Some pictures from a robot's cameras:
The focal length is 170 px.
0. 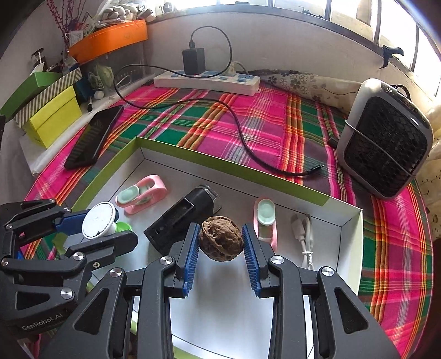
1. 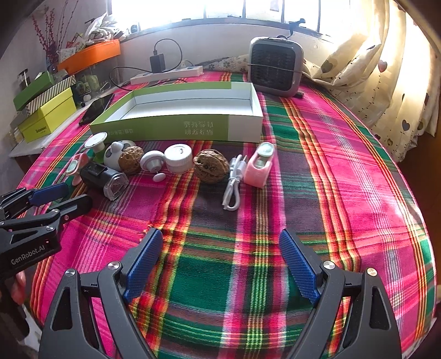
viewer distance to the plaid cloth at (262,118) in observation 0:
24.7 centimeters
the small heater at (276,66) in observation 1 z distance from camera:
27.0 centimeters
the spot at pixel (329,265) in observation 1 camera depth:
6.5 centimeters
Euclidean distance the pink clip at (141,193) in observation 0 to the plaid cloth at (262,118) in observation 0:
20.7 centimeters
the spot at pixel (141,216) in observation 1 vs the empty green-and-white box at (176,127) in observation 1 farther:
the empty green-and-white box at (176,127) in observation 1
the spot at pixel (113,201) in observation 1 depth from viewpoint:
14.1 centimeters
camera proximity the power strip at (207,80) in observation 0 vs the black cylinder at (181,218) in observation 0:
the black cylinder
